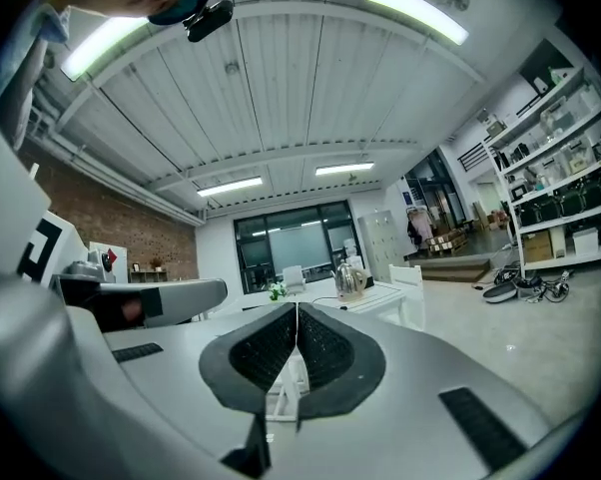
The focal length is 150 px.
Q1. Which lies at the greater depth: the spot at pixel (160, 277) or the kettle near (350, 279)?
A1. spot at pixel (160, 277)

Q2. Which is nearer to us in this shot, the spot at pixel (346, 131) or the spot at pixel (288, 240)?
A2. spot at pixel (346, 131)

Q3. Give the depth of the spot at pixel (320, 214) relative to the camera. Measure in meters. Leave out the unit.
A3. 4.49

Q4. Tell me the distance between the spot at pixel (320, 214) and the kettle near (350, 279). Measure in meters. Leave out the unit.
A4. 3.82

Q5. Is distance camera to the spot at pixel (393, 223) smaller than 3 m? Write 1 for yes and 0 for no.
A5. 0

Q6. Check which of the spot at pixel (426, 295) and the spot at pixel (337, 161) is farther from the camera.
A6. spot at pixel (337, 161)

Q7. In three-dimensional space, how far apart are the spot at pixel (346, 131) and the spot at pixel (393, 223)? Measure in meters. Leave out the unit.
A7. 2.72

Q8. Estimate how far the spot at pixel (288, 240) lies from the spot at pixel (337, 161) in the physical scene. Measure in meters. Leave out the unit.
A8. 2.50

